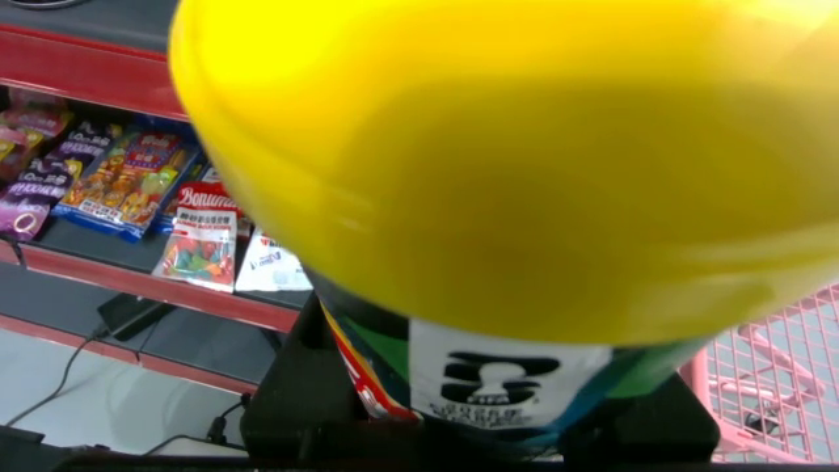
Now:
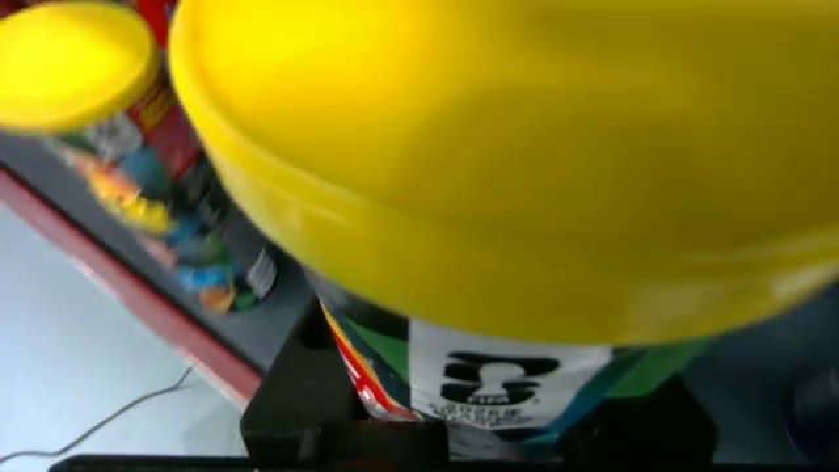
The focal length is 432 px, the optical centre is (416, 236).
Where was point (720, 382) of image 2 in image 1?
out of view
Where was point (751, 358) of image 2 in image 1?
out of view
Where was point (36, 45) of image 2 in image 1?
out of view
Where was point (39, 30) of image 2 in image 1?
out of view
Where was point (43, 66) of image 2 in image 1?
out of view
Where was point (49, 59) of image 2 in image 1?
out of view
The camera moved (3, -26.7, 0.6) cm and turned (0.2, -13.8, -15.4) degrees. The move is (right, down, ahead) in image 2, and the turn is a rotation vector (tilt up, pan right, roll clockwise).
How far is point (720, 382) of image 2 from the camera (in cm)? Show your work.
Same point in image 1: out of view, so can't triangulate
Estimated depth ≈ 29.8 cm
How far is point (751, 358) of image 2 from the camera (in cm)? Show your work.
Same point in image 1: out of view, so can't triangulate
Estimated depth ≈ 30.8 cm
